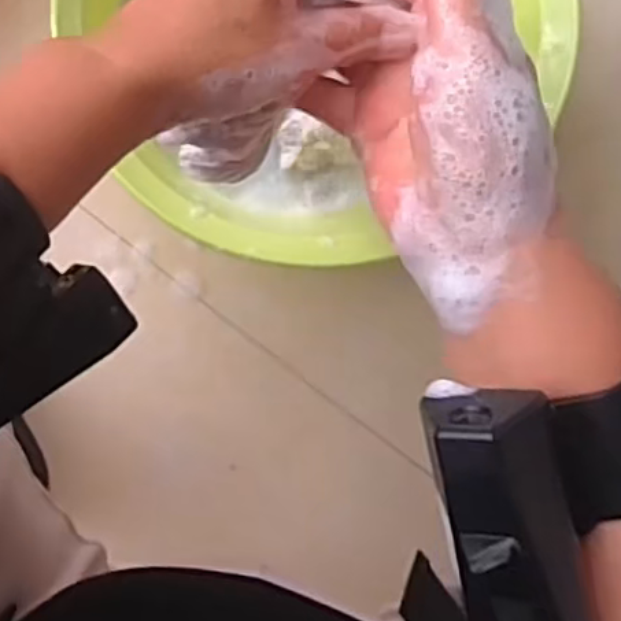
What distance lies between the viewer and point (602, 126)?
70.1cm

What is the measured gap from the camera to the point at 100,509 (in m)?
0.640

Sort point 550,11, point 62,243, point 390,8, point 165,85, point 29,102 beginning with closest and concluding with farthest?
point 29,102 < point 165,85 < point 390,8 < point 550,11 < point 62,243

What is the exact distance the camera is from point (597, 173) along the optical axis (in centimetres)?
71.1

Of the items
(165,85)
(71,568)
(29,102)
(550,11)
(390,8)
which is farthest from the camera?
(550,11)

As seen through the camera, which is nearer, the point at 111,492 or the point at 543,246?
the point at 543,246

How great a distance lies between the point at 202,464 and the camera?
65.2 centimetres

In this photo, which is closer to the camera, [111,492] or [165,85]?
[165,85]

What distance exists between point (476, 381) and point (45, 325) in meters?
0.142

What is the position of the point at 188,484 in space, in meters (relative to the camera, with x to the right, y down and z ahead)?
(-0.101, 0.134, 0.651)

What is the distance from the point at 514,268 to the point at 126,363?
0.435 m

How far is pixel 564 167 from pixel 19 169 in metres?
0.579

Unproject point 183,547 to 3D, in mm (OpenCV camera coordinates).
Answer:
(-105, 180, 651)

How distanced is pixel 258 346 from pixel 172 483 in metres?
0.128

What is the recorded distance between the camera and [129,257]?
623mm

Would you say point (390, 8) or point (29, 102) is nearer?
point (29, 102)

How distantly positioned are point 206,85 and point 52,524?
0.748 feet

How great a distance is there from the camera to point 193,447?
651mm

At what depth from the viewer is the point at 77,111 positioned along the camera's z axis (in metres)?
0.229

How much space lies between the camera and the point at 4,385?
0.809 ft

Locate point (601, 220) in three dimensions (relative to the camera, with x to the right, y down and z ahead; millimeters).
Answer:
(237, -83, 719)

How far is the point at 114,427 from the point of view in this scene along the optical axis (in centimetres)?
64.0
